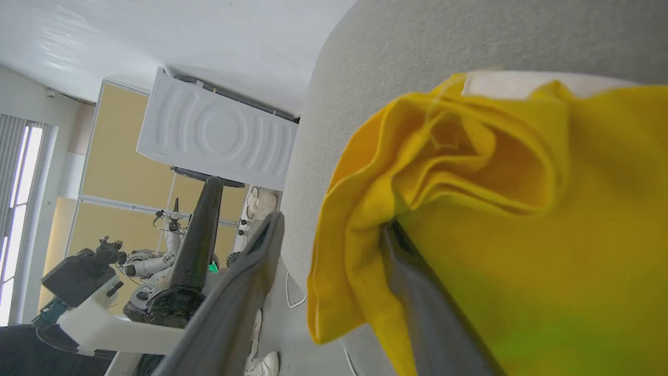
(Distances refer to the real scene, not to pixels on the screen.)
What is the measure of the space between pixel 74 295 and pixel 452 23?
0.352 m

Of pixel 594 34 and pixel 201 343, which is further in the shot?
pixel 594 34

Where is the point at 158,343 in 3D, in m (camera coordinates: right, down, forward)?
(-0.122, 0.111, 0.177)

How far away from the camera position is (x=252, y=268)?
0.255ft

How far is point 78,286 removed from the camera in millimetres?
196

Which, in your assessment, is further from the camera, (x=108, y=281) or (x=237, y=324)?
(x=108, y=281)

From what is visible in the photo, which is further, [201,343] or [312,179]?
[312,179]

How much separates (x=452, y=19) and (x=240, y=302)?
0.221 m

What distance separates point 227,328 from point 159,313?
176 millimetres

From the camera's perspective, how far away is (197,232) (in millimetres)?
214

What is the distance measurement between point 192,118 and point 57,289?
98.9cm

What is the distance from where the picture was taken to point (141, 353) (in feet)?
0.594

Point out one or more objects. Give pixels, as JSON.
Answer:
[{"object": "garment", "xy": [521, 209]}]

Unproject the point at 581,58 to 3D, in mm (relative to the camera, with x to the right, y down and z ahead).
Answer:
(111, -57, 108)

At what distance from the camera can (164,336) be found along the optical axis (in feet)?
0.590

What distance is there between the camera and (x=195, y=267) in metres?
0.207

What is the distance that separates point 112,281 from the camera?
0.682ft

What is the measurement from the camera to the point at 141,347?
17.2 cm
